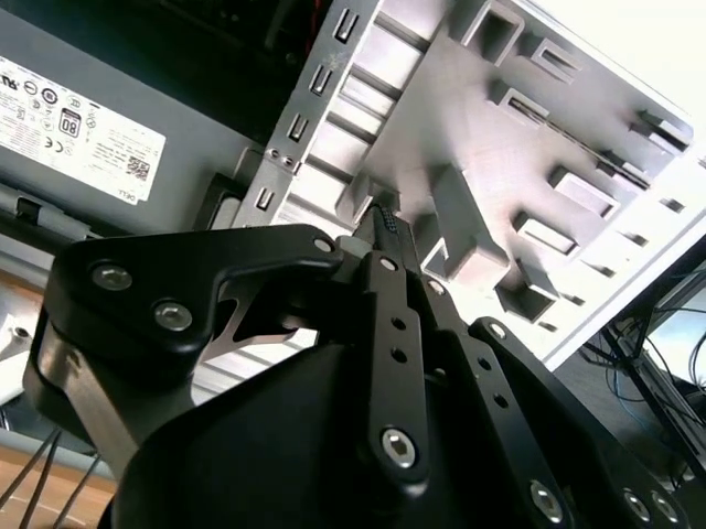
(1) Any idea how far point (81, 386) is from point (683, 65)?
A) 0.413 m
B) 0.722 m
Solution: A) 0.413 m
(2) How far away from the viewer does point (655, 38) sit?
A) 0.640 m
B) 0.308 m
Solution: B) 0.308 m
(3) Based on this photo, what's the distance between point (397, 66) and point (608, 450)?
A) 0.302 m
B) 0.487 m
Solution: A) 0.302 m
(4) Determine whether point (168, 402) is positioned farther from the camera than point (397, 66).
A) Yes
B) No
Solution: B) No
